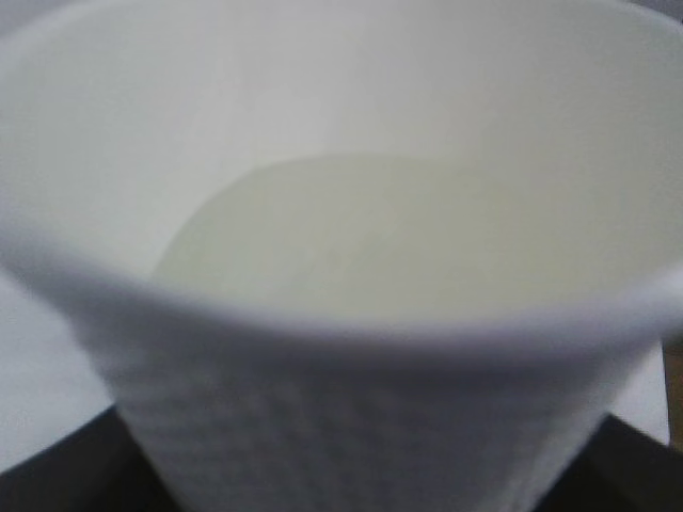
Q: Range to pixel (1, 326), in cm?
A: Roughly 33.5 centimetres
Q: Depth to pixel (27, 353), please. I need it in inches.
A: Roughly 12.6 inches
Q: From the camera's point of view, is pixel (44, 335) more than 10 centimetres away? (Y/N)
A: Y
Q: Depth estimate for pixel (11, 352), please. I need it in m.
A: Roughly 0.319 metres
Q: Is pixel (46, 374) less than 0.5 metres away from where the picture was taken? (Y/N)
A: Y
